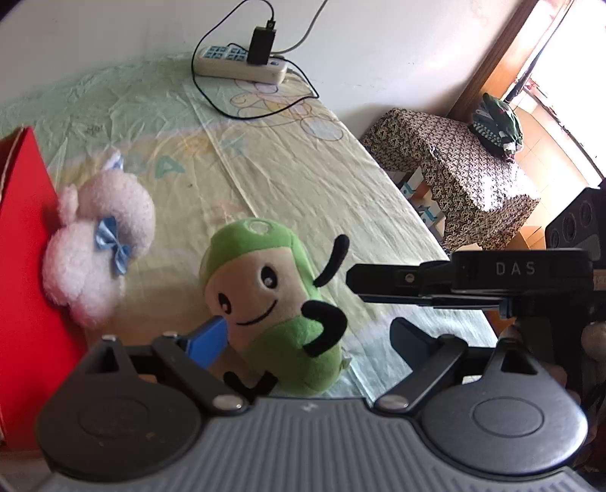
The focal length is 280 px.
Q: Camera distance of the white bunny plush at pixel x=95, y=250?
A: 14.6cm
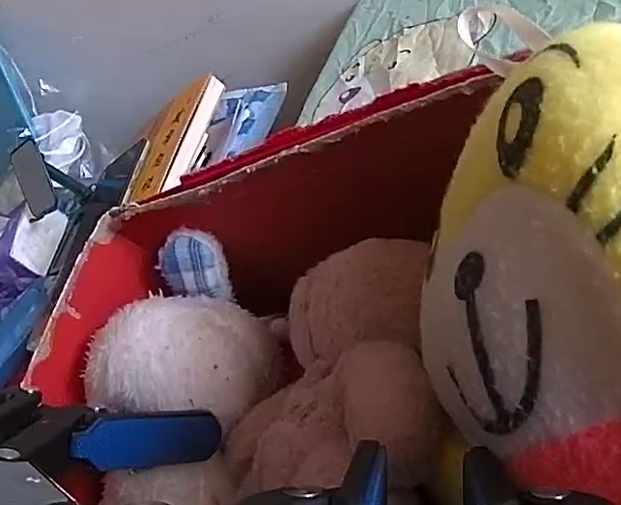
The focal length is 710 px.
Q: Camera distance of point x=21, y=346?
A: 68.3cm
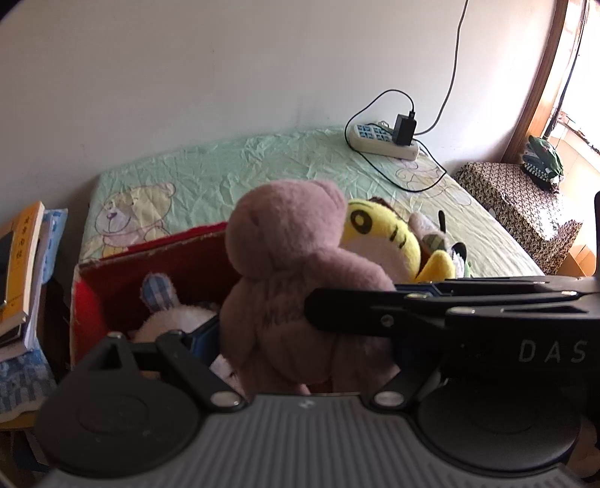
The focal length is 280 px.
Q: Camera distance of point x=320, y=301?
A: 10.6cm
